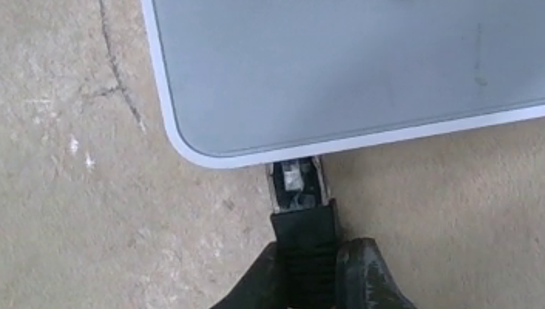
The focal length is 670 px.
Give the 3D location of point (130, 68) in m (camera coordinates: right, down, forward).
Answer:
(-0.032, -0.020, 0.157)

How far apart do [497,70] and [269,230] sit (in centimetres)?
6.4

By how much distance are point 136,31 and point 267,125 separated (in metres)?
0.045

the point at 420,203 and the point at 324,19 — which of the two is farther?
the point at 420,203

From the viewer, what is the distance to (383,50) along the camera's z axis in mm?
124

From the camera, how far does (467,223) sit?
5.73 inches

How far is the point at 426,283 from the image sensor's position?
149 millimetres

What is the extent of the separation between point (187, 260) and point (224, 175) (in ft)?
0.072

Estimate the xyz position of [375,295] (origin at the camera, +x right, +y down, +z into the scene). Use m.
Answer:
(0.017, 0.022, 0.105)

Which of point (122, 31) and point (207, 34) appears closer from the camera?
point (207, 34)

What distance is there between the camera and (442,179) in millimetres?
146

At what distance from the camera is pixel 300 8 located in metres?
0.125

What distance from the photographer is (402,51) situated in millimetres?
123

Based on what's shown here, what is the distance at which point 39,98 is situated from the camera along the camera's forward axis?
16.1 cm

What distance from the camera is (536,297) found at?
0.144 metres

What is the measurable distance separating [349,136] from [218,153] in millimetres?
26

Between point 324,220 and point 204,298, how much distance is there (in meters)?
0.040

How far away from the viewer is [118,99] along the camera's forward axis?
15.8 cm

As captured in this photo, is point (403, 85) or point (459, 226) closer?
point (403, 85)

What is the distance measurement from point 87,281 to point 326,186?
6.4cm

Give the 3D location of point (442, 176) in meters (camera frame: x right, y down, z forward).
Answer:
(0.038, 0.005, 0.146)
